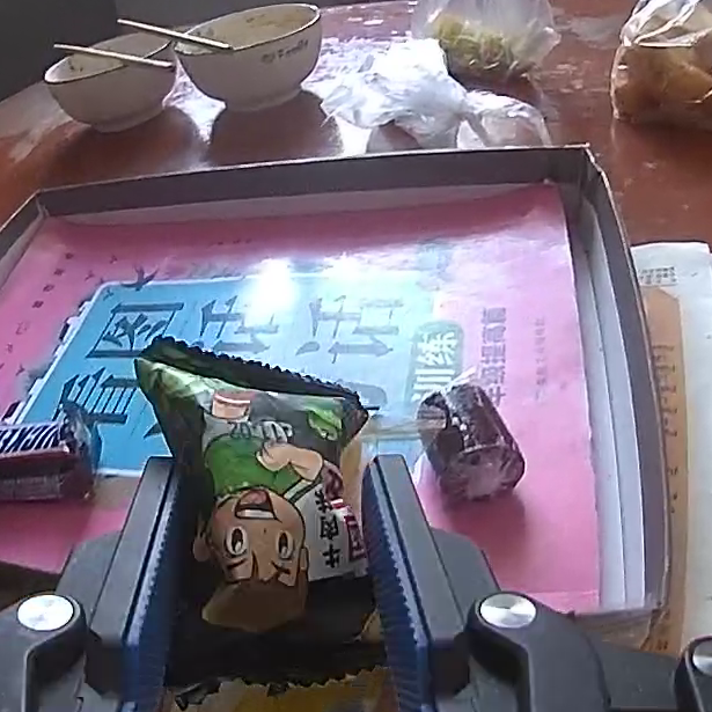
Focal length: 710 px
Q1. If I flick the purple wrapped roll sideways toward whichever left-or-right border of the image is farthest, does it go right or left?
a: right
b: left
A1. b

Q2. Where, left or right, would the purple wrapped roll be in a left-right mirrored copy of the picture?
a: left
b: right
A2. a

